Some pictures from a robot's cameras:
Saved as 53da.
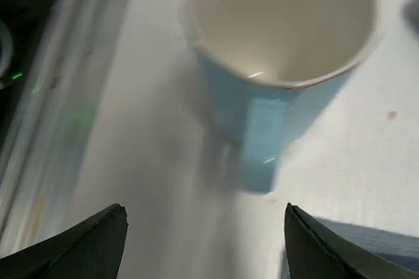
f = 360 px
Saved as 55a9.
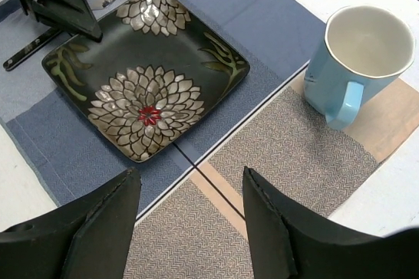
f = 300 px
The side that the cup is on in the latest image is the right.
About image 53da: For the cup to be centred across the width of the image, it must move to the left.
